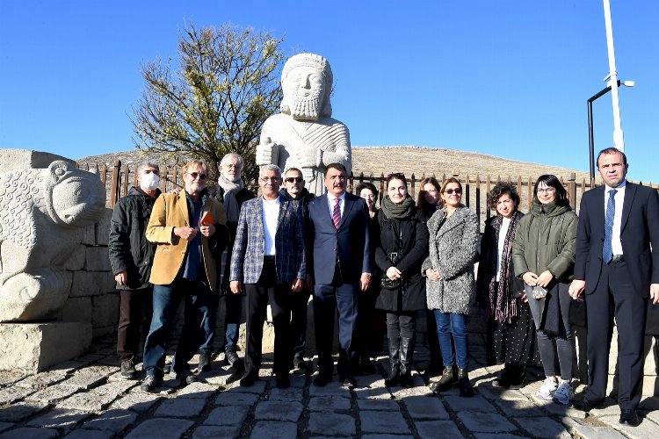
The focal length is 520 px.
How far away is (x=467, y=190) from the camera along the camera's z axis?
30.9 feet

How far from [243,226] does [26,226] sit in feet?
6.49

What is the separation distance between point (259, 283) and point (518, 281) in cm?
211

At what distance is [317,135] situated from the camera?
5973mm

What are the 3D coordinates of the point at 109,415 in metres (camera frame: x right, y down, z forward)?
(-1.44, 1.28, 3.37)

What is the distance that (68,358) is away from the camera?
471cm

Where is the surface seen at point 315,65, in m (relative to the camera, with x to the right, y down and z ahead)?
(-0.16, -1.77, 5.91)

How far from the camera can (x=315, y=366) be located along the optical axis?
4.70 meters

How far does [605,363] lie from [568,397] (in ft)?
1.22

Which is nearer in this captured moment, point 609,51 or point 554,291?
point 554,291

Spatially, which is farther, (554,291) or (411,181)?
(411,181)

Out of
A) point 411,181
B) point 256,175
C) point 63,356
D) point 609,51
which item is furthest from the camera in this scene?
point 256,175

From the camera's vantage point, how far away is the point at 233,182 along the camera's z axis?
16.4ft

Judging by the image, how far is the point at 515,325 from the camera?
14.3 ft

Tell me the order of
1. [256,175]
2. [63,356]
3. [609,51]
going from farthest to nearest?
[256,175] → [609,51] → [63,356]

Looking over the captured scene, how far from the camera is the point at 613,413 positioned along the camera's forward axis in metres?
3.62

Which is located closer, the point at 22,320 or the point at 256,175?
the point at 22,320

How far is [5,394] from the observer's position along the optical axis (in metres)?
3.75

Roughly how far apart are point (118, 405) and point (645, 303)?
370 centimetres

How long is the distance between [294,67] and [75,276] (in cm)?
329

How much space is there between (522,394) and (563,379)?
1.11ft

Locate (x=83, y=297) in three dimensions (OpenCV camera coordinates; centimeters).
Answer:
(-260, 82, 545)

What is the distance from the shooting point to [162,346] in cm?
405
